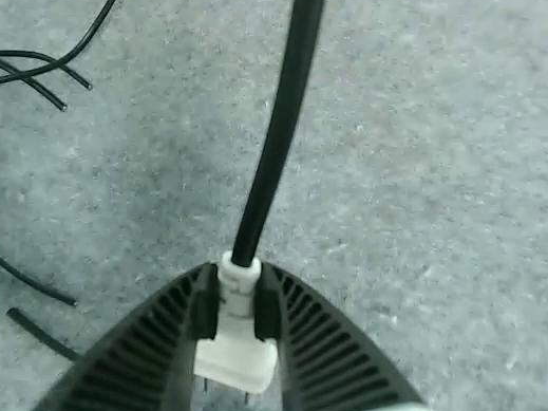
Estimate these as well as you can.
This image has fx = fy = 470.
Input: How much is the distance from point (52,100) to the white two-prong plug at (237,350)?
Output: 26.9 centimeters.
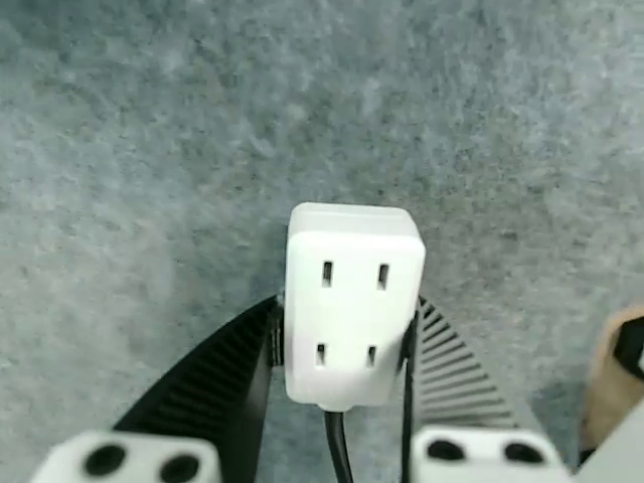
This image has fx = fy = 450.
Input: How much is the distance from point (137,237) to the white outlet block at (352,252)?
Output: 8.9 centimeters.
